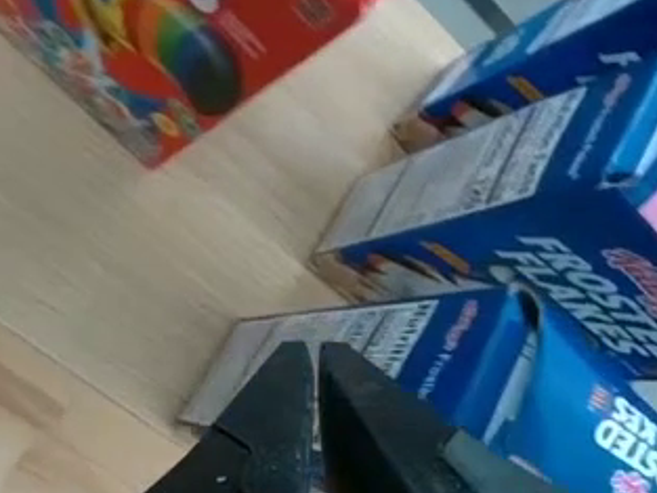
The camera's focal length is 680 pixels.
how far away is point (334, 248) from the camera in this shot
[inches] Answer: 8.9 inches
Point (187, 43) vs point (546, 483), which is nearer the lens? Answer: Point (546, 483)
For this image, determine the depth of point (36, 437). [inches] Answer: 12.5 inches
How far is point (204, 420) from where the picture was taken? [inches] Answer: 7.6 inches
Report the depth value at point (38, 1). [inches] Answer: 6.7 inches
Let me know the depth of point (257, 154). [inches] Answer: 9.3 inches
